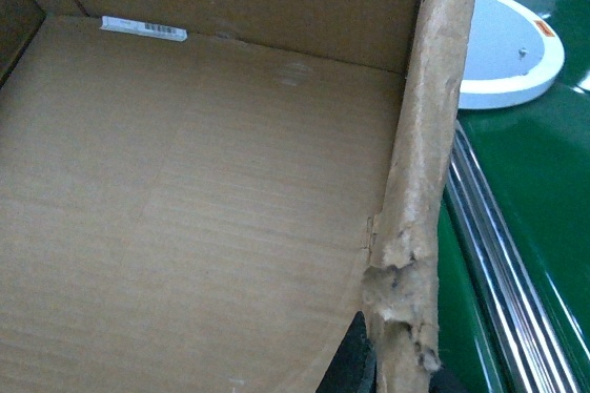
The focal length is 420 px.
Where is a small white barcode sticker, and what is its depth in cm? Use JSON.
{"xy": [144, 29], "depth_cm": 32.7}
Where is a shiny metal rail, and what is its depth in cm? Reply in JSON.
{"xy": [501, 281], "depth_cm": 50.0}
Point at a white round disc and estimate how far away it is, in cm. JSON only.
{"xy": [509, 55], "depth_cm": 99.1}
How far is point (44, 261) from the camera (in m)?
0.26
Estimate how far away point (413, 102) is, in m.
0.10
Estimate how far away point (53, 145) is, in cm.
28.8
